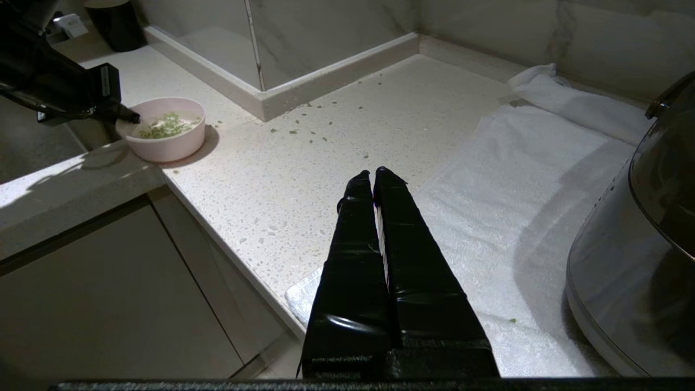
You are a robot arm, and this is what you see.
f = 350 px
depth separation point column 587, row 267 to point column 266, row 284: 8 cm
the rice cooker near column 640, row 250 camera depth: 23 cm
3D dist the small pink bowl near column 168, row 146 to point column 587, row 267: 49 cm
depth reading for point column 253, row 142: 54 cm
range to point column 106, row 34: 77 cm
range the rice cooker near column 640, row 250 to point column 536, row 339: 12 cm
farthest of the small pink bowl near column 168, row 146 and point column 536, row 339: the small pink bowl near column 168, row 146
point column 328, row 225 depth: 41 cm
